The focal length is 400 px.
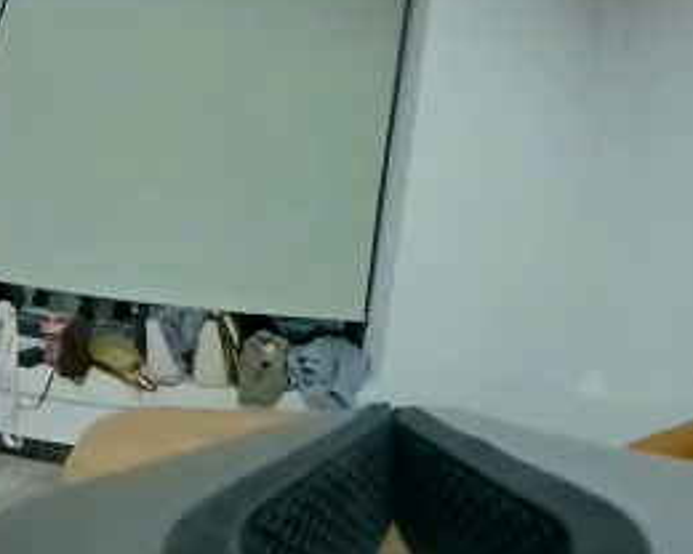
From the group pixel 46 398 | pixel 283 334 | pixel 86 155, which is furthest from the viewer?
pixel 283 334

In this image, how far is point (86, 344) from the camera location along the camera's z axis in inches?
55.25

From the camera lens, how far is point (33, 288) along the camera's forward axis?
1.45m

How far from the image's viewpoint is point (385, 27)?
5.341ft

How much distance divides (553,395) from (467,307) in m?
0.76

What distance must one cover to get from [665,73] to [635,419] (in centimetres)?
166.1

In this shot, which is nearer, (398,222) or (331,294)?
(398,222)

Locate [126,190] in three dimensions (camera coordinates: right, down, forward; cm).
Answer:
(-86.6, -31.6, 147.3)

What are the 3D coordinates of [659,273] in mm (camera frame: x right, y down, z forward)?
(1386, 24, 1492)

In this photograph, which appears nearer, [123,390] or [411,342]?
[123,390]

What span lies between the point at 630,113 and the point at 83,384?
2.67 meters

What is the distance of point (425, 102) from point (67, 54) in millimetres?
1484

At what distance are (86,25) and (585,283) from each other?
8.465ft

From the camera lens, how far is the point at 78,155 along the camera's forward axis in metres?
1.40

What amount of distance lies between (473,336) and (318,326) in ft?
2.54

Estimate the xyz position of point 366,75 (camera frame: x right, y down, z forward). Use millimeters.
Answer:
(76, -891, 1640)

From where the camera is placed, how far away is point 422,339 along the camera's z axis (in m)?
1.65

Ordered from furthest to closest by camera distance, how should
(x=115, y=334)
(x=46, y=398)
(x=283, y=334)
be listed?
(x=283, y=334)
(x=115, y=334)
(x=46, y=398)

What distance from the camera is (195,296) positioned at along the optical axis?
5.263 feet

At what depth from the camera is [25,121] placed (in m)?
1.32

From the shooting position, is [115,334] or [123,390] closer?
[123,390]

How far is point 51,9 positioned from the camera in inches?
49.62

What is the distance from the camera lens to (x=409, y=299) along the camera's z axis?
5.284 ft
